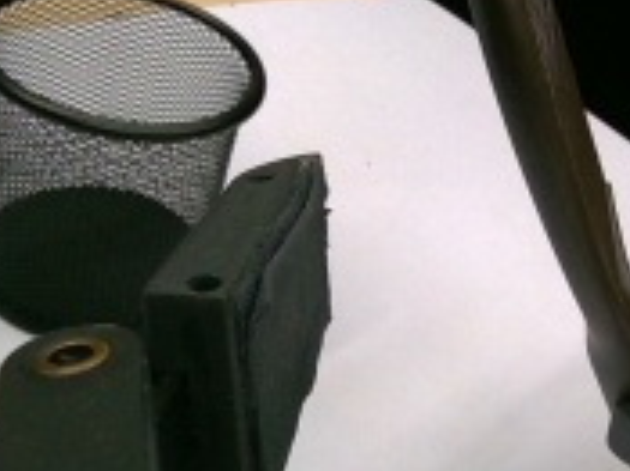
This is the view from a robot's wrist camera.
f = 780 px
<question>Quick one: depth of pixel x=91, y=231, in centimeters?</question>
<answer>Depth: 26.7 centimeters.</answer>
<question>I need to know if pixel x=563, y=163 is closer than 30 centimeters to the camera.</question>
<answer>yes</answer>
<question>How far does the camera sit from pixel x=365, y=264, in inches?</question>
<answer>Close to 14.6 inches.</answer>
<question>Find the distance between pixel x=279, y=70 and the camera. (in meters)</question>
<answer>It's 0.482 meters away.</answer>
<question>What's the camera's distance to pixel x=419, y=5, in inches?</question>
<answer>I'd estimate 24.3 inches.</answer>
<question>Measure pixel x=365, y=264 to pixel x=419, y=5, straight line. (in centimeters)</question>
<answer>Somewhere around 32.3 centimeters.</answer>
